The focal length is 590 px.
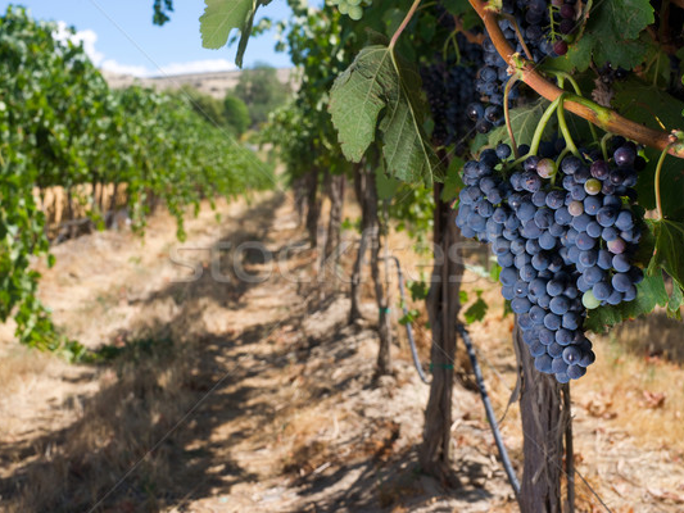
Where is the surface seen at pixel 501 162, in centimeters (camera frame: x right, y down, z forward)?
(26, -16, 98)

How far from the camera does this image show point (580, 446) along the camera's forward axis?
380 cm

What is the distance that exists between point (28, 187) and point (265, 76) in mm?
39689

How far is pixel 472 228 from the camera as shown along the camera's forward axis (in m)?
1.04

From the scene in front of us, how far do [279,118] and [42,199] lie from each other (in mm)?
7715

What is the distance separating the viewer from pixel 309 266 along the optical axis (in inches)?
443

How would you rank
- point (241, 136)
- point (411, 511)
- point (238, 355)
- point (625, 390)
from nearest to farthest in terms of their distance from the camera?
point (411, 511)
point (625, 390)
point (238, 355)
point (241, 136)

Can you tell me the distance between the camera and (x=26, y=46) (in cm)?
851

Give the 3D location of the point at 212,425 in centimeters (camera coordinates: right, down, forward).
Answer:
(-114, 148, 520)

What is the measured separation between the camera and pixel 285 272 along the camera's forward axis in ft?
39.1

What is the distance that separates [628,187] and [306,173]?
49.1 feet

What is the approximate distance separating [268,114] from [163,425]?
1320 cm

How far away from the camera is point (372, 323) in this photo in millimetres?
7013

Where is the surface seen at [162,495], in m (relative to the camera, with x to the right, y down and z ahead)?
(-1.18, 1.57, 3.89)

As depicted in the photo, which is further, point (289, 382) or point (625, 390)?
point (289, 382)

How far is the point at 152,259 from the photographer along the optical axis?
1269 centimetres

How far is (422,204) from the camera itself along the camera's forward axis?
7.89 m

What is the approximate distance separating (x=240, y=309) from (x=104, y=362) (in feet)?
9.25

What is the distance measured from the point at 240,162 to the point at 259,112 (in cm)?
1169

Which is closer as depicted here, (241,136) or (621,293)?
(621,293)

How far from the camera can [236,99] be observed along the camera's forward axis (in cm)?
4459

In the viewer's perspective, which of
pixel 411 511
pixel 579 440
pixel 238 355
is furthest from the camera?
pixel 238 355
